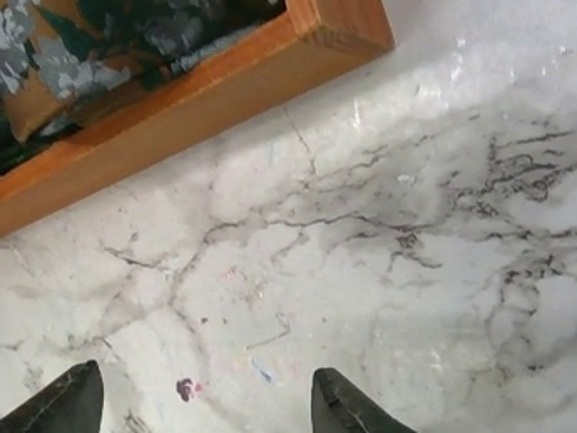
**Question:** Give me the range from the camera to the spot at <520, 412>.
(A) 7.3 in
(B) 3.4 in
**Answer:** A

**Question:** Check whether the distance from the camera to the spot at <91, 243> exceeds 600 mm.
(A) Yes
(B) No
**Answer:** B

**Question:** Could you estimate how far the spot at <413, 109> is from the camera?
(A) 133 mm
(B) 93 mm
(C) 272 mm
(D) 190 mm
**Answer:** D

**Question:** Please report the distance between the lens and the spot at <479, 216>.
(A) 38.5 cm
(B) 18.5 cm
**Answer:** B

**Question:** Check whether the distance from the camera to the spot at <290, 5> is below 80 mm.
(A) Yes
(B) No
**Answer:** B

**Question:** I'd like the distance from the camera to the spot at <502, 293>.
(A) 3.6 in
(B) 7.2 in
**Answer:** B

